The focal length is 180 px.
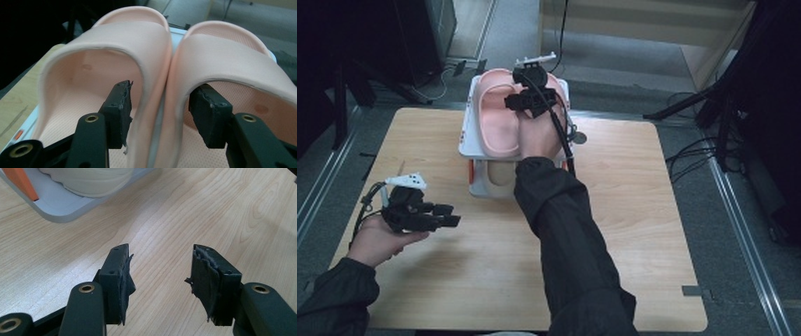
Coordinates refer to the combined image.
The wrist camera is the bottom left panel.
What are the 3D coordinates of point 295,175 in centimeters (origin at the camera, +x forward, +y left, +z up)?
(48.7, -38.3, 20.0)

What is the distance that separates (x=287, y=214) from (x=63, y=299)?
433mm

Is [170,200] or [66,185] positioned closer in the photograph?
[66,185]

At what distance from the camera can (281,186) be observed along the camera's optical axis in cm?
42.2

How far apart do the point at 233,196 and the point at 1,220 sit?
0.34 meters

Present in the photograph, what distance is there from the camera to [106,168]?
0.561ft

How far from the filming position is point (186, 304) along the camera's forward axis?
19.5cm

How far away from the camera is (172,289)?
19.8cm

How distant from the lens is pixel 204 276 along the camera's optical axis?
0.302ft

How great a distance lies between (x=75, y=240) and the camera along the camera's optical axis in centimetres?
18.3

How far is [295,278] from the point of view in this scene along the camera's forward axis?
288 millimetres

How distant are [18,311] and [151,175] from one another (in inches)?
9.38

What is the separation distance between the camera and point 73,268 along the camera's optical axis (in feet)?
0.56

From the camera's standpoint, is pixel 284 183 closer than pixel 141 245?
No

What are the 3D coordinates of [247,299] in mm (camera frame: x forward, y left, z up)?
(69, -37, -18)

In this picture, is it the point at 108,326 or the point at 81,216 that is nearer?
the point at 108,326

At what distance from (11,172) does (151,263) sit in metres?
0.16
